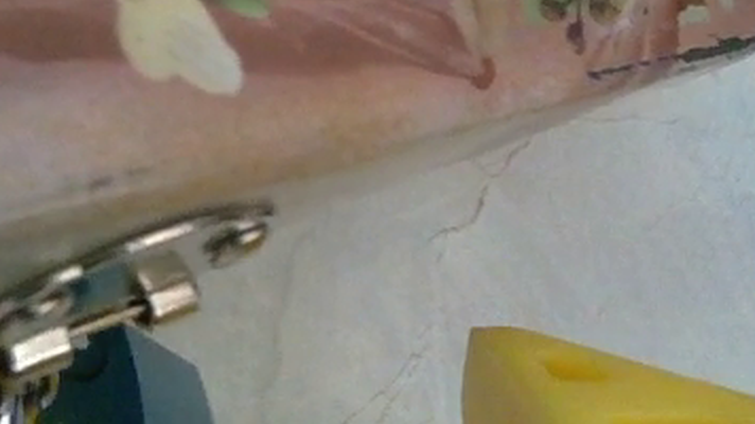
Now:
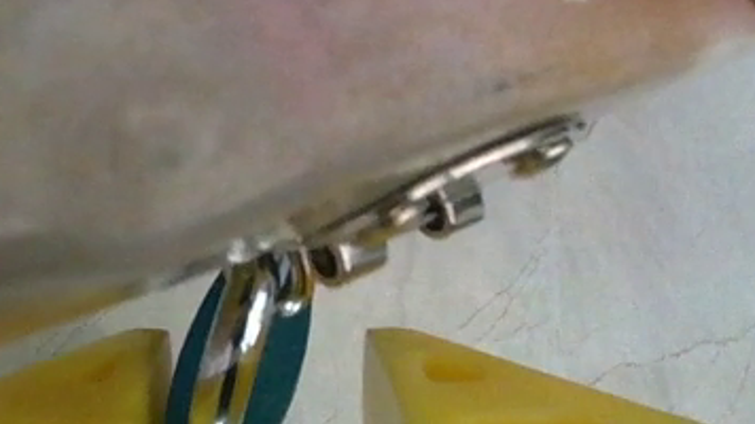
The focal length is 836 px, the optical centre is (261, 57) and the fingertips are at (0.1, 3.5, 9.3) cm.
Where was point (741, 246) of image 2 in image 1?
[645, 321]
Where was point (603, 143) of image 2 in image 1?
[491, 225]
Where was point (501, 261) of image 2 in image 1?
[377, 362]
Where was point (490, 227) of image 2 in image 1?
[365, 326]
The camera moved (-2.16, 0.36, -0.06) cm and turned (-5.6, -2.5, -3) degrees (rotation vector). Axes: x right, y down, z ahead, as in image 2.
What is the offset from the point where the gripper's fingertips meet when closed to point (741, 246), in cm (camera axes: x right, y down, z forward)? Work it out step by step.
In image 1: (645, 321)
Lens distortion: small
With the camera's turn undone = (645, 321) rotated by (5.6, 2.5, 3) degrees = (667, 258)
Parallax in x = 667 - 741 = -74 px
Pixels from centre = 667 - 261 = 406 px
Depth = (focal length · move right - pixels from centre · move ahead) / parallax = (836 · (-2.16) - 406 · (-0.06)) / (-74) = (-1805.76 - (-24.36)) / (-74) = -1781.4 / (-74) = 24.1 cm
Right of the camera ≈ 14.0 cm
Down from the camera ≈ 5.5 cm
Offset = (right, down, depth) - fingertips = (14.0, 5.5, 24.1) - (0.1, 3.5, 9.3) = (13.9, 2.0, 14.8) cm
Would closing now pinch that exact spot? no
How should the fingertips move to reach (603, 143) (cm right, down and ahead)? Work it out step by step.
In image 1: (491, 225)
Lens distortion: small
With the camera's turn undone = (491, 225) rotated by (5.6, 2.5, 3) degrees = (520, 156)
Parallax in x = 520 - 603 = -83 px
Pixels from centre = 520 - 261 = 259 px
Depth = (focal length · move right - pixels from centre · move ahead) / parallax = (836 · (-2.16) - 259 · (-0.06)) / (-83) = (-1805.76 - (-15.54)) / (-83) = -1790.22 / (-83) = 21.6 cm
Right of the camera = (x - centre x) · depth / focal length = (603 - 261) · 21.6 / 836 = 8.8 cm
Down from the camera = (y - centre y) · depth / focal length = (143 - 57) · 21.6 / 836 = 2.2 cm
Offset = (right, down, depth) - fingertips = (8.8, 2.2, 21.6) - (0.1, 3.5, 9.3) = (8.7, -1.3, 12.3) cm
Would closing now pinch that exact spot? no
